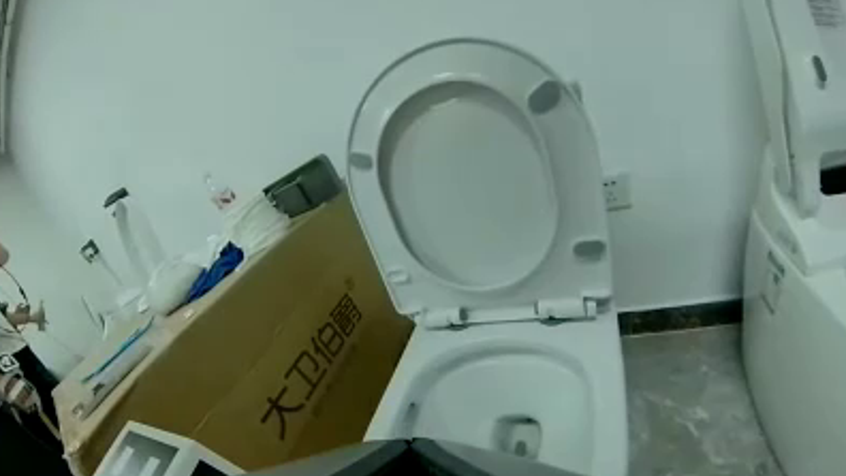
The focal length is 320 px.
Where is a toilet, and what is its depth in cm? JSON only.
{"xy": [471, 154], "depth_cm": 40.9}
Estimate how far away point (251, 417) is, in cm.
47.8
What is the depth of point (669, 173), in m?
0.554
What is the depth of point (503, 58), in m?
0.322
